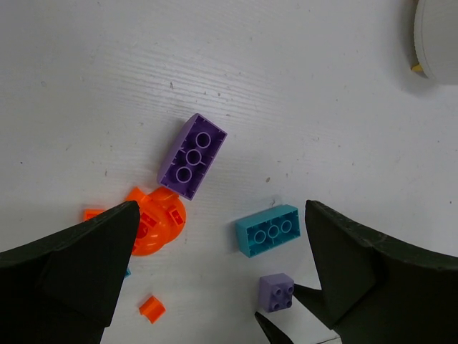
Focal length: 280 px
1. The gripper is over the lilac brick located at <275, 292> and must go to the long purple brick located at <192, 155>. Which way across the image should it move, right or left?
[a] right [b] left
[b]
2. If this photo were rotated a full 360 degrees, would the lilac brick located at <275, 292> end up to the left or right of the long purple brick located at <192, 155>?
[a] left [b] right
[b]
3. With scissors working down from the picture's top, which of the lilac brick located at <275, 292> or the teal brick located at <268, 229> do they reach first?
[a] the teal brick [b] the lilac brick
[a]
